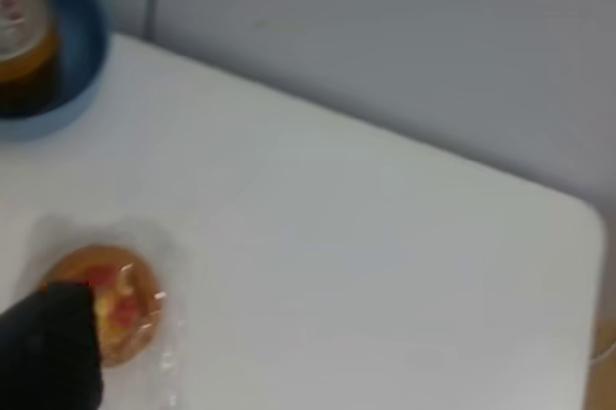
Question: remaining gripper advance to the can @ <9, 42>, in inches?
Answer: 13.7

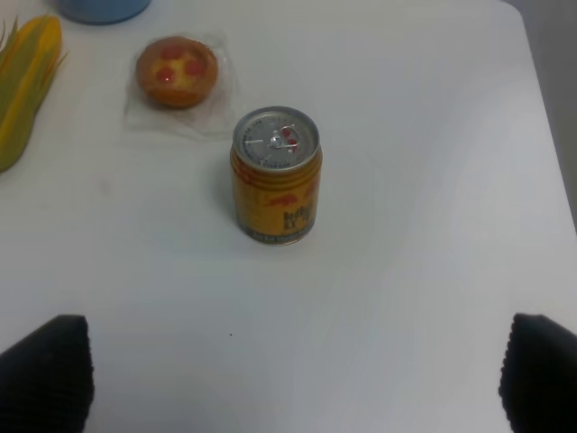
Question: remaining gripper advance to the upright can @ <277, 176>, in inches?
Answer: 9.6

